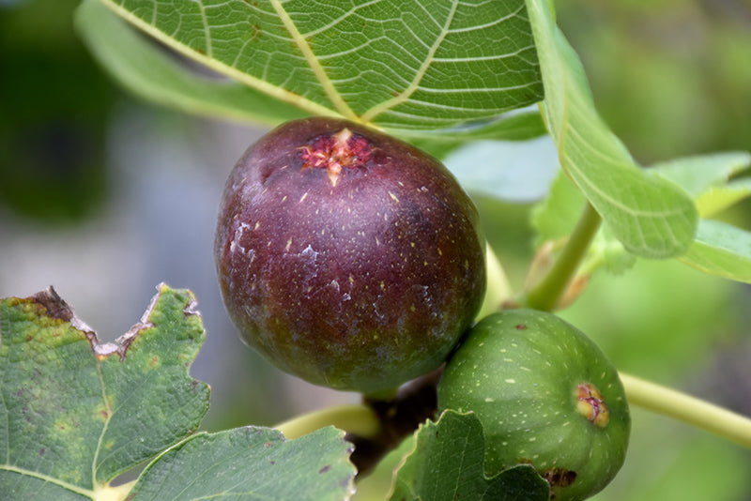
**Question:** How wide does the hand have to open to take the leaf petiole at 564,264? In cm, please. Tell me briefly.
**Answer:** My estimate is 0.5 cm.

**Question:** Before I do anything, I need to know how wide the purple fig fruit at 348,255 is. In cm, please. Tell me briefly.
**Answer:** About 4.9 cm across.

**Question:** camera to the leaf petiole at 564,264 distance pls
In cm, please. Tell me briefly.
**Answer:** The camera is 24.3 cm from the leaf petiole at 564,264.

